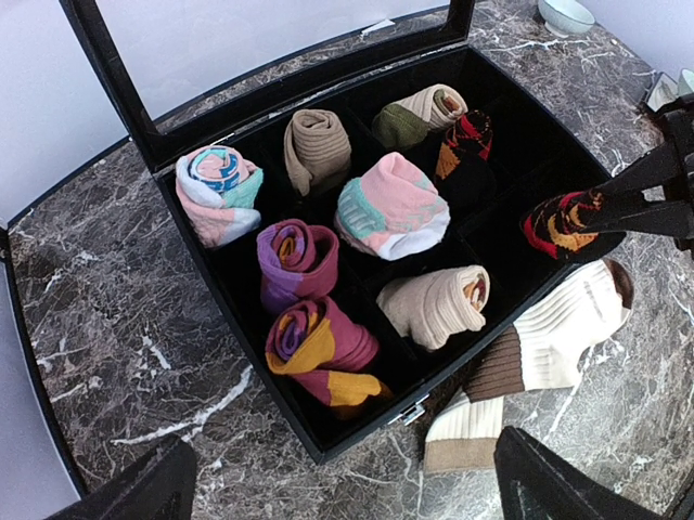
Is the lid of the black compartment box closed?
No, the lid is open.
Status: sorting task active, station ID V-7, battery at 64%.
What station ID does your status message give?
V-7
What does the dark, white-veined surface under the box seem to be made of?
Marble or marble-look stone
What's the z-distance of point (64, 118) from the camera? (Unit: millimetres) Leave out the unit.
322
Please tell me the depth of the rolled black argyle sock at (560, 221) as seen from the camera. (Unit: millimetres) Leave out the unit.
208
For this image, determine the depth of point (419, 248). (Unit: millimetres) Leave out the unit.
263
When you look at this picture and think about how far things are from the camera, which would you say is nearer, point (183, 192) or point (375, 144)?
point (183, 192)
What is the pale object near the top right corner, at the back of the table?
A small bowl
